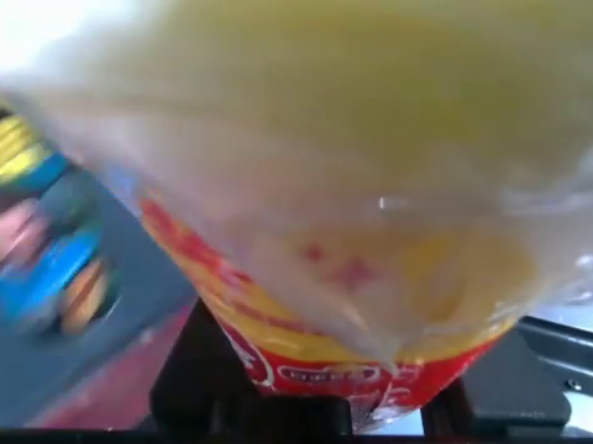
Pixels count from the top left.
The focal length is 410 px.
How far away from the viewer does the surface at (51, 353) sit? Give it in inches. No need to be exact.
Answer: 9 in.
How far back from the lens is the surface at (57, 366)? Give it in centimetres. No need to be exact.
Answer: 21 cm.
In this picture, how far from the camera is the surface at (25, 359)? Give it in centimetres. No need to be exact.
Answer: 21 cm.
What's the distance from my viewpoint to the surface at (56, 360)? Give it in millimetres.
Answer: 214 mm.
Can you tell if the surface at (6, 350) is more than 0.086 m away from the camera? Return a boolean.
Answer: True
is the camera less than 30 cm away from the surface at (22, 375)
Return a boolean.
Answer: True
